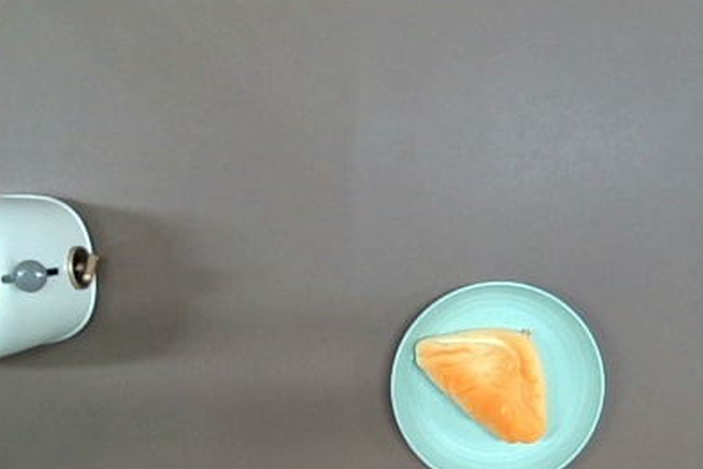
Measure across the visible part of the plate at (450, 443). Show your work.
Physical span ~ 20.0 cm
Edges: (391, 386), (603, 386)
Apparent span = 603 - 391 = 212 px
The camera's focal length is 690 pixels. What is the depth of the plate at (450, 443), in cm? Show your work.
Distance = focal length * physical span / apparent span = 690 * 20.0 / 212 = 65.1 cm
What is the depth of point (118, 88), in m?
0.63
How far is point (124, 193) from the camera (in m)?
0.64
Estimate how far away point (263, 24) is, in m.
0.63
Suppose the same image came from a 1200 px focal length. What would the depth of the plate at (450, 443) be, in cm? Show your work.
Distance = focal length * physical span / apparent span = 1200 * 20.0 / 212 = 113.2 cm
